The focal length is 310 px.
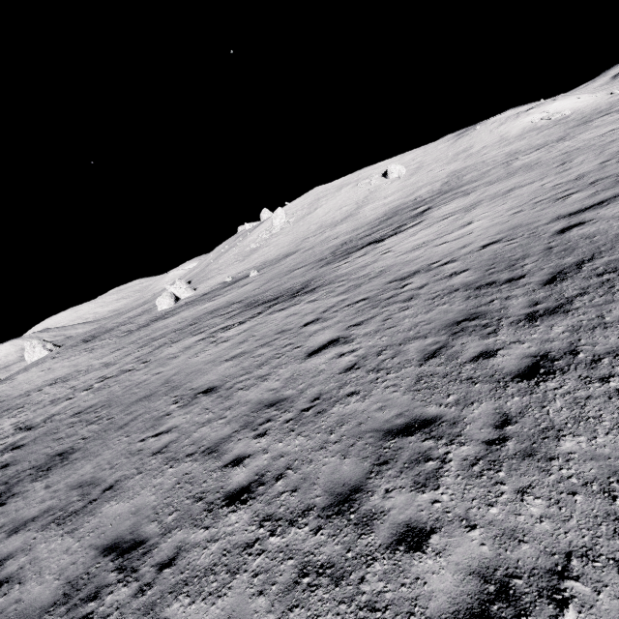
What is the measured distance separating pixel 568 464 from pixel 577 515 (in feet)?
2.20

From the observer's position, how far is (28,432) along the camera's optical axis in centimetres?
1639

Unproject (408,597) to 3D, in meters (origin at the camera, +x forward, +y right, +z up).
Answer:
(3.33, 1.07, -3.09)

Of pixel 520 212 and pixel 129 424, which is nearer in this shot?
pixel 129 424

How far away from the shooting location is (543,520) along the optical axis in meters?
3.45

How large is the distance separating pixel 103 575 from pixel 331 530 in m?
4.26

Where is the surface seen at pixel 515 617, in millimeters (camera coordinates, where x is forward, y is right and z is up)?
(2857, 1906, -2844)

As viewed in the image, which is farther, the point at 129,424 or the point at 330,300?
the point at 330,300

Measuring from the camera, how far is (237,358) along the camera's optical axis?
13.2 meters

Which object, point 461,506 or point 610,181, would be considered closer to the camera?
point 461,506

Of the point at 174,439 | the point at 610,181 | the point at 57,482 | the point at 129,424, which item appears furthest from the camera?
the point at 610,181

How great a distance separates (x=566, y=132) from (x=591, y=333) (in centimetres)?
4155

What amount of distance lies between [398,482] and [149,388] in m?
13.4

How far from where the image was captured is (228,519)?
536cm

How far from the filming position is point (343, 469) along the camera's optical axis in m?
5.31

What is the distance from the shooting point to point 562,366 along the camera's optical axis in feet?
17.7

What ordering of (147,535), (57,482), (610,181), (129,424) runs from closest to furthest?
1. (147,535)
2. (57,482)
3. (129,424)
4. (610,181)

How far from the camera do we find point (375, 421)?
610cm

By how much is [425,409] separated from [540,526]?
249 cm

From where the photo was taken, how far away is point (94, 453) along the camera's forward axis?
10.5 meters

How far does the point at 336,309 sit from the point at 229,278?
33.5 metres

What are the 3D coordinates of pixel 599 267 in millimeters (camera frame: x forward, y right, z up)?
(7875, 7371, 1071)

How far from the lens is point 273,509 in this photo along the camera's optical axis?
5.16 metres
